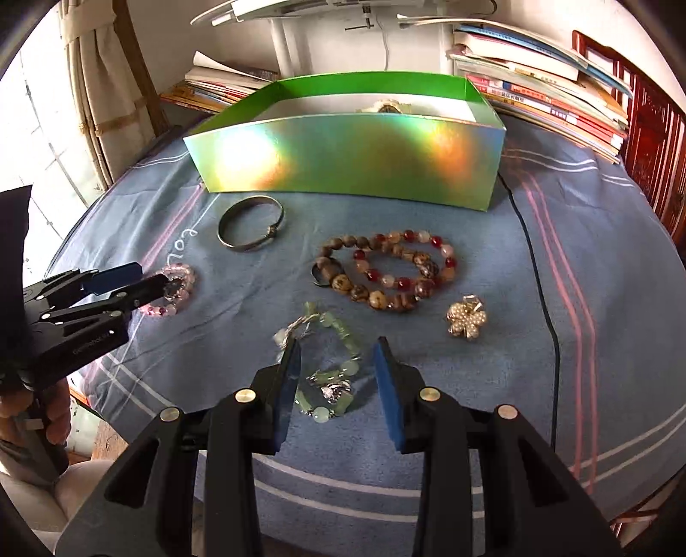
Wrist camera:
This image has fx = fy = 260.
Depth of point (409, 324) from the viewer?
14.0 centimeters
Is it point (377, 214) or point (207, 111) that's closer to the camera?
Point (377, 214)
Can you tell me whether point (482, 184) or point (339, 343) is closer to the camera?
Point (339, 343)
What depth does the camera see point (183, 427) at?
6.1 centimeters
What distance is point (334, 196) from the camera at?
21.8 centimeters
